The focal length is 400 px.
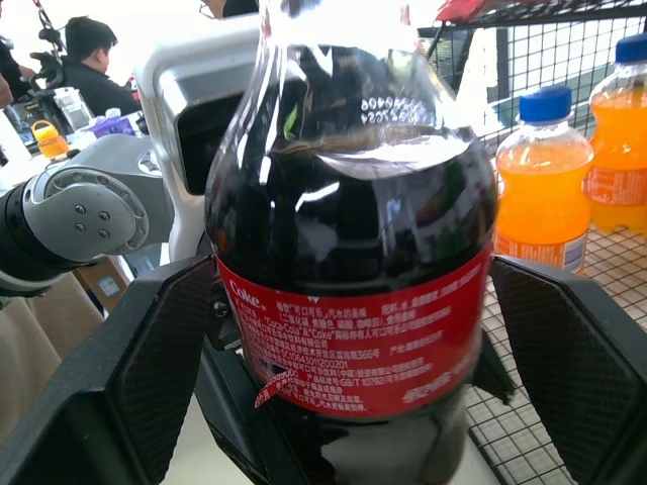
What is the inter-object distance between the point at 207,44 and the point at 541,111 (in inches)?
8.67

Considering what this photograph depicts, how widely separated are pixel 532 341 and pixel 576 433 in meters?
0.02

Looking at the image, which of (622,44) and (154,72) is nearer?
(154,72)

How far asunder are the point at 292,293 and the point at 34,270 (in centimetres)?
23.2

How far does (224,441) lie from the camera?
0.307 ft

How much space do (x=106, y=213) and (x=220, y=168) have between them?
150 millimetres

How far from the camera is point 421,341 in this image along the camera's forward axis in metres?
0.07

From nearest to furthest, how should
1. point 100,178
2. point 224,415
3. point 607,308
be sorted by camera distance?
1. point 607,308
2. point 224,415
3. point 100,178

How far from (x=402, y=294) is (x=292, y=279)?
18mm

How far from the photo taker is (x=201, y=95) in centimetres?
9.7

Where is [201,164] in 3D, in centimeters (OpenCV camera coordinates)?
(-3.3, -2.1, 11.1)

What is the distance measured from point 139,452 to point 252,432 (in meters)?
0.04

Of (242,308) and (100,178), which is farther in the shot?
(100,178)

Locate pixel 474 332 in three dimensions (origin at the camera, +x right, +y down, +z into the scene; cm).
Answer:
(3.3, 2.0, 8.5)

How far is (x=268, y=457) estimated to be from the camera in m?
0.09

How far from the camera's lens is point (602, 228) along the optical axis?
350mm

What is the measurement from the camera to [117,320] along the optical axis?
0.07m

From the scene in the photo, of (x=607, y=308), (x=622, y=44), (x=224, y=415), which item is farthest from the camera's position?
(x=622, y=44)

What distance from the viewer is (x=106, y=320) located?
0.214 feet

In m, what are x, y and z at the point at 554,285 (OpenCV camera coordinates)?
(0.043, 0.008, 0.073)

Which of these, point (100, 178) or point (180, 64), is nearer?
point (180, 64)

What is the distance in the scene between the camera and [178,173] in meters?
0.12

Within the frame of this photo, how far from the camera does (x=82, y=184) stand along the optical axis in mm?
193
